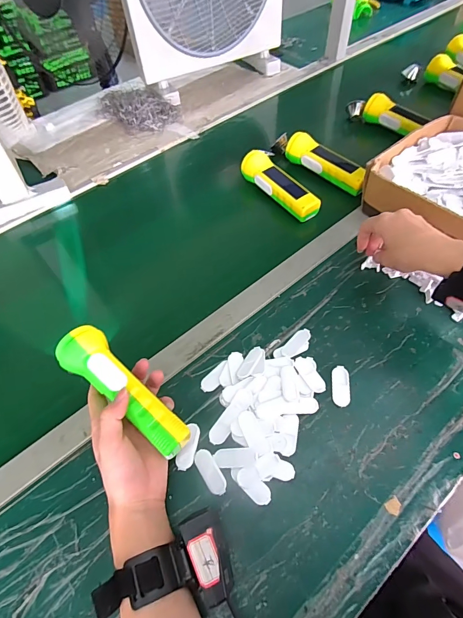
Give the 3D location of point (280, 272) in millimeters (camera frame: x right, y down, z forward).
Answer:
(73, -52, 515)

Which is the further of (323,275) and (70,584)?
(323,275)

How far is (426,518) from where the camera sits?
32.9cm

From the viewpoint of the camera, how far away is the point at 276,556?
1.039ft

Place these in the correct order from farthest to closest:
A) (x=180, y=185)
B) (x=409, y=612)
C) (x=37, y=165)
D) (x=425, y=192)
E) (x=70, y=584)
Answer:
(x=180, y=185)
(x=37, y=165)
(x=425, y=192)
(x=409, y=612)
(x=70, y=584)

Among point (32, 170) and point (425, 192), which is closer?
point (425, 192)

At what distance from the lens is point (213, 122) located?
79.5 centimetres

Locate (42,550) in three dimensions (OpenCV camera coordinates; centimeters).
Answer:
(-18.8, 24.1, 32.5)

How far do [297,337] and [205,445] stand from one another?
179 millimetres

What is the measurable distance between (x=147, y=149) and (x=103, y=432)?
0.635 m

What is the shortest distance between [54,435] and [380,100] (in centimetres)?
82.4

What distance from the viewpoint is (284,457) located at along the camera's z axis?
1.192 feet

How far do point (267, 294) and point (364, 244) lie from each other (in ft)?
0.519

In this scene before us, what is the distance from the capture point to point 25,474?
0.370 meters

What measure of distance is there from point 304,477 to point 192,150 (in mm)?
930

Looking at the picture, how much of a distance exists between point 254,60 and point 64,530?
1.069 meters

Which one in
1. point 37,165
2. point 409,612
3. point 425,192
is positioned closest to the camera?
point 409,612

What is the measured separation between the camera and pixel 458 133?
1.895ft

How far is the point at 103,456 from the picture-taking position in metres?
0.300

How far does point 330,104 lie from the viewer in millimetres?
1019

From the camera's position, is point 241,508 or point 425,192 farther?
point 425,192

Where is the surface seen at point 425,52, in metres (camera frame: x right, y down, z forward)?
(0.612, -0.805, 1.133)

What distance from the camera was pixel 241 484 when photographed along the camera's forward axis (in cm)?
35.0
